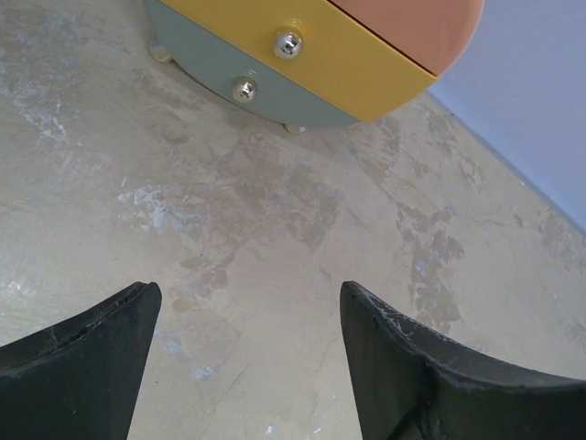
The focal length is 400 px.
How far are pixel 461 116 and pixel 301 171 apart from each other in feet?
1.020

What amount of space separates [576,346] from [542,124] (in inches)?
13.99

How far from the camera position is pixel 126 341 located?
0.111 metres

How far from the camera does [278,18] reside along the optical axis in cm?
27.2

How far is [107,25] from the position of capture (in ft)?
1.160

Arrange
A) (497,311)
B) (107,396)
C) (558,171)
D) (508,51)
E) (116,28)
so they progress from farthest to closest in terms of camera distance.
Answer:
(558,171) > (497,311) > (508,51) > (116,28) > (107,396)

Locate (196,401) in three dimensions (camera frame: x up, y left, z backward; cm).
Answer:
(-15.8, 8.5, -33.5)

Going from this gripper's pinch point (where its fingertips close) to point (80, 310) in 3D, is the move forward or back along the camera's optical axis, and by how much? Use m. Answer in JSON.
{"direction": "forward", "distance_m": 0.155}

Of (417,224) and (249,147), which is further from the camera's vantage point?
(417,224)

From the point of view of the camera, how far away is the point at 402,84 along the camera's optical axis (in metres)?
0.314

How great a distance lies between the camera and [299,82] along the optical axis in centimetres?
32.8

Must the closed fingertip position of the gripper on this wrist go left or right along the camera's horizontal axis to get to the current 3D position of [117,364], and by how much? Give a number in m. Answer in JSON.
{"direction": "left", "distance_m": 0.031}

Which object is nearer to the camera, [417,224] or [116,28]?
[116,28]

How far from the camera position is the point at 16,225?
0.948ft

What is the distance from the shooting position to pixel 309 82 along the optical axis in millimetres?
326

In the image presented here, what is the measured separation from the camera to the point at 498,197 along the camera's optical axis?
2.022ft

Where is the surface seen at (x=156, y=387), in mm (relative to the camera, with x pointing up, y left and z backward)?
(-140, 115, -321)

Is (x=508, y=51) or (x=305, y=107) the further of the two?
(x=508, y=51)

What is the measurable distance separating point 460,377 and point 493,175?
0.625 metres

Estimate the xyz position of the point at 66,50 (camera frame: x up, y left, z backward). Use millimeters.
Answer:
(148, 199, -331)

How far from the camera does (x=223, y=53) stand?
0.317 m

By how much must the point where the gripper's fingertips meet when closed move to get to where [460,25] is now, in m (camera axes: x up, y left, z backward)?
(0.151, -0.124, -0.113)

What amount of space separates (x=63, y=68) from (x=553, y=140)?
0.649 metres

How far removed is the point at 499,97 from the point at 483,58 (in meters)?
0.072

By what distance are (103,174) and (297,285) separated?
0.698ft

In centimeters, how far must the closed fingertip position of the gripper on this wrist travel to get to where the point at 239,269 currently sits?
23.5

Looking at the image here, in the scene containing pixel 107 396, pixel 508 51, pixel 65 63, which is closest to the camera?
pixel 107 396
